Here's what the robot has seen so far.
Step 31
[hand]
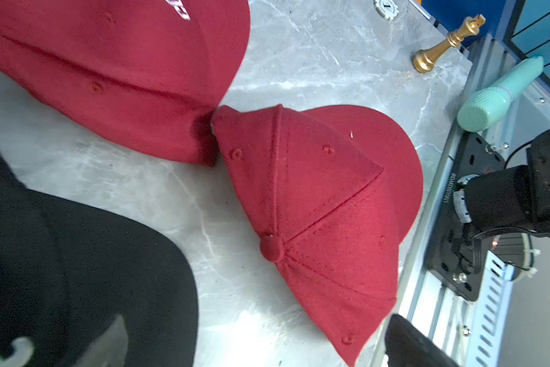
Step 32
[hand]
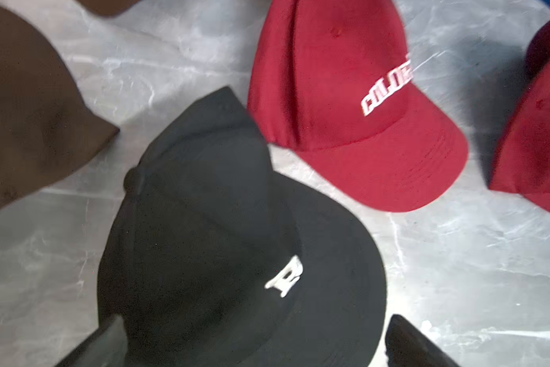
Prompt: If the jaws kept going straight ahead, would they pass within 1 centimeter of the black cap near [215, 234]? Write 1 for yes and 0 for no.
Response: 0

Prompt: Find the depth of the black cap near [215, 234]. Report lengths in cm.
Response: 14.2 centimeters

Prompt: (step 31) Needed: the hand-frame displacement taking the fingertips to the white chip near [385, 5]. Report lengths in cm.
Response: right: 18.0 centimeters, then up: 12.1 centimeters, then forward: 37.7 centimeters

